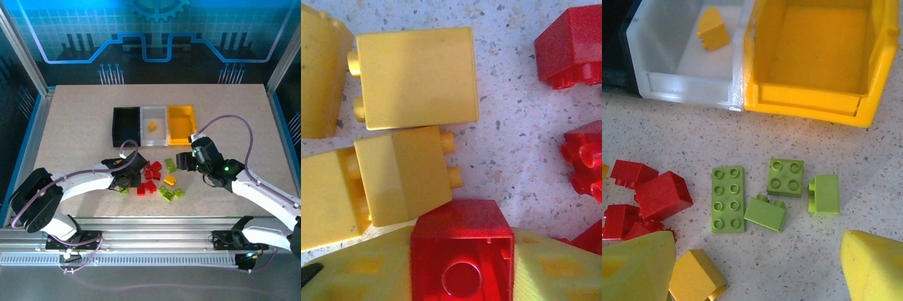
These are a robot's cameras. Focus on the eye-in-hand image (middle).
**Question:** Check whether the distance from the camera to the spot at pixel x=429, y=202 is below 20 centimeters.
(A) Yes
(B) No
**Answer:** (A) Yes

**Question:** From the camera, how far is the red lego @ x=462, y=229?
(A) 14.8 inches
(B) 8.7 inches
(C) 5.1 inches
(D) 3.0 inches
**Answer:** (D) 3.0 inches

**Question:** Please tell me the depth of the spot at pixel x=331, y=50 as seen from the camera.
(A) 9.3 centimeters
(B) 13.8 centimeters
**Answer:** (A) 9.3 centimeters

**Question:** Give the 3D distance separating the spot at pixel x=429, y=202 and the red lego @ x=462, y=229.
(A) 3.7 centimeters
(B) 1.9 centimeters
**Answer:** (B) 1.9 centimeters

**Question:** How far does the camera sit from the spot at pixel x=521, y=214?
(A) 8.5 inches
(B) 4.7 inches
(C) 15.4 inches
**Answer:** (B) 4.7 inches

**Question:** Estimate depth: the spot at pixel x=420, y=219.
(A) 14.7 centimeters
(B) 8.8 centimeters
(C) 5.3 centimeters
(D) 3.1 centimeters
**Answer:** (B) 8.8 centimeters

